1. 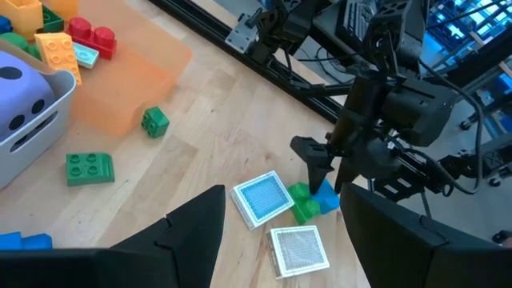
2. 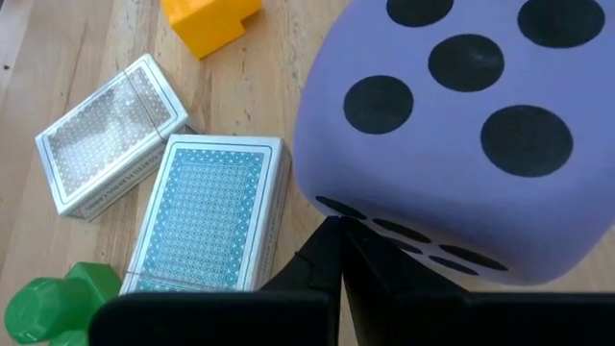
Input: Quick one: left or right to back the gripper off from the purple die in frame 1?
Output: right
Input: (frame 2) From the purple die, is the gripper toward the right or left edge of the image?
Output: left
